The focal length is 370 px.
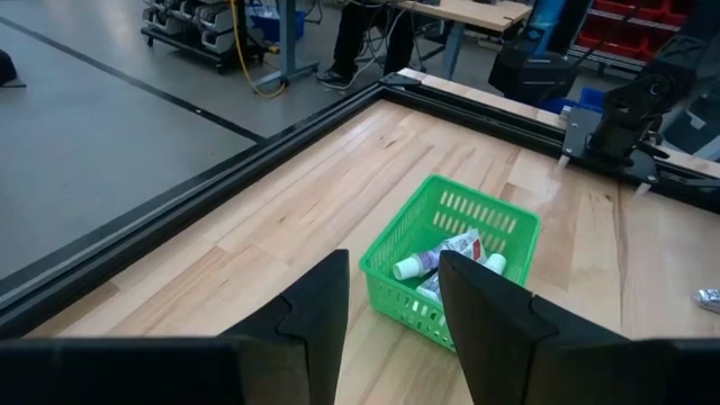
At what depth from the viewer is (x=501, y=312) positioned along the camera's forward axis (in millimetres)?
68

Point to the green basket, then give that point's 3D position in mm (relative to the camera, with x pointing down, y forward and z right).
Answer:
(412, 302), at (69, 262, 35)

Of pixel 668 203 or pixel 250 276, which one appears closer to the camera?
pixel 250 276

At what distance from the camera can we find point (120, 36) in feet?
10.298

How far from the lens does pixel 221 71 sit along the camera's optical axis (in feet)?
9.256

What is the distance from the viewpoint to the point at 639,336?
1.028 feet

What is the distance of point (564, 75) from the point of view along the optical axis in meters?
2.465

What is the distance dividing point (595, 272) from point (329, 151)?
0.338 metres

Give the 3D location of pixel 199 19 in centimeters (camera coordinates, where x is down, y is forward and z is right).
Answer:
(-134.2, 260.2, -117.8)

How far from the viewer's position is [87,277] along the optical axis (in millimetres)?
277

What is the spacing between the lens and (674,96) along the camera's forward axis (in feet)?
1.412

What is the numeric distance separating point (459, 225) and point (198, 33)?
10.134 ft

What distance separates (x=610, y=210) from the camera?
0.457 m

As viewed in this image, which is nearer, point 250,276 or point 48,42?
point 250,276

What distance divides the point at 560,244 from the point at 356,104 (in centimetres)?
35.2

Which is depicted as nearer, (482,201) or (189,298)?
(189,298)

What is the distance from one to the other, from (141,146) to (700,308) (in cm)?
223.3

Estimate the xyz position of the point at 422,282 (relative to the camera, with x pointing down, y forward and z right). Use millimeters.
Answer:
(65, 307, 50)
